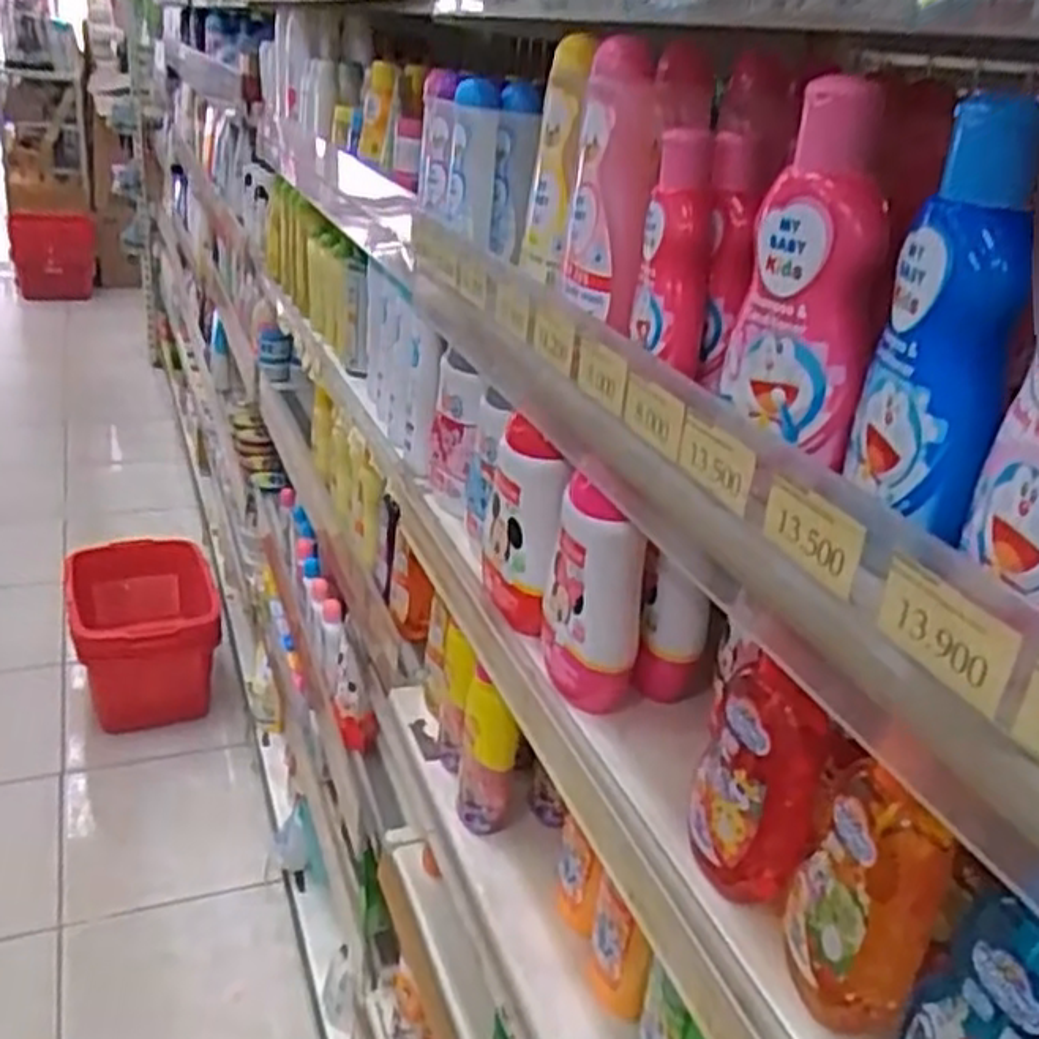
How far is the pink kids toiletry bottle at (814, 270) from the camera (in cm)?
37.4
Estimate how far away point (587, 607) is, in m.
0.575
